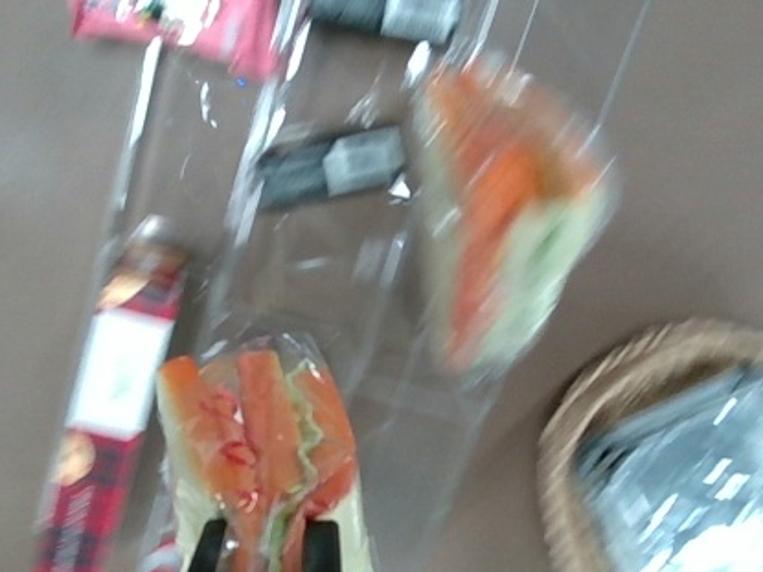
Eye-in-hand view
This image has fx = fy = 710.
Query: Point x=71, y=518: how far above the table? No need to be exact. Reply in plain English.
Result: It's 11 centimetres up.
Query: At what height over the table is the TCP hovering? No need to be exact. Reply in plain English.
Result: I'd estimate 37 centimetres.
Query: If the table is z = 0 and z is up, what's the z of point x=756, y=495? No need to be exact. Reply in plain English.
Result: Its height is 8 centimetres.
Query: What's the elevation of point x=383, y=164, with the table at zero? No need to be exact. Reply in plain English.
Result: Its height is 14 centimetres.
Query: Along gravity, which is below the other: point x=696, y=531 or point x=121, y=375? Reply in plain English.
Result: Point x=696, y=531 is lower.
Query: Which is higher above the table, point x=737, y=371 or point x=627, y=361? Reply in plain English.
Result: Point x=737, y=371 is higher.
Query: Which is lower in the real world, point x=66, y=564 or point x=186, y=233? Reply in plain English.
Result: It's point x=186, y=233.
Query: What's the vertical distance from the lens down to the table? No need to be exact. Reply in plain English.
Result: It's 50 centimetres up.
